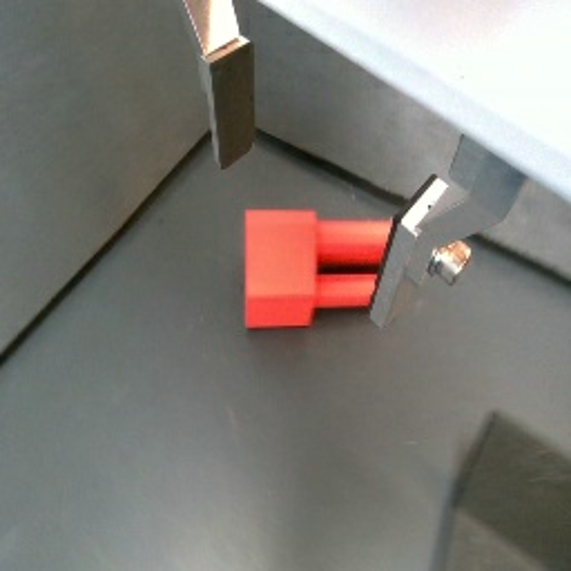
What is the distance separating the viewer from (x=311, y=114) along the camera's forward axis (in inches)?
11.65

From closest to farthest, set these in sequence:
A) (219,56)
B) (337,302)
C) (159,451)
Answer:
1. (219,56)
2. (159,451)
3. (337,302)

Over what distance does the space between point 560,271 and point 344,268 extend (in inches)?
5.81

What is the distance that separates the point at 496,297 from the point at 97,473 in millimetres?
260

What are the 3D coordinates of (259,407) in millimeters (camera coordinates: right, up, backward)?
(-11, -51, -201)

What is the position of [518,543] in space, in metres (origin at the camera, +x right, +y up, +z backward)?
(0.111, -0.089, -0.160)

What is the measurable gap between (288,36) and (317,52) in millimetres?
30

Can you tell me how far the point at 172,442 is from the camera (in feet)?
0.627

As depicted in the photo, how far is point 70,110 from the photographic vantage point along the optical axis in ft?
0.781

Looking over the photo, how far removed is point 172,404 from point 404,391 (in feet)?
0.445

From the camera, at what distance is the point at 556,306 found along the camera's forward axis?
0.767 ft

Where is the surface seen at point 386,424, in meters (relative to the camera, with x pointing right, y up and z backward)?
(0.061, -0.058, -0.196)

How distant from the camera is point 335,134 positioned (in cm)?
28.9

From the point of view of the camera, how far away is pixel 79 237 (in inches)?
9.39

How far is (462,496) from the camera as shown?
0.551ft

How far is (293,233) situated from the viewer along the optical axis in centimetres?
20.0

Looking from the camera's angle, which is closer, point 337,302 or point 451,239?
point 451,239

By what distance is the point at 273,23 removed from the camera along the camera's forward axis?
30.4 cm

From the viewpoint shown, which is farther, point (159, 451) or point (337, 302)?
point (337, 302)

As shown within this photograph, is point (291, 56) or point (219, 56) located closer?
point (219, 56)

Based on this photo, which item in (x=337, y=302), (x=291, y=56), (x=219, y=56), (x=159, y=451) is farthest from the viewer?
(x=291, y=56)

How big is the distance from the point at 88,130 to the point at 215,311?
0.438 feet
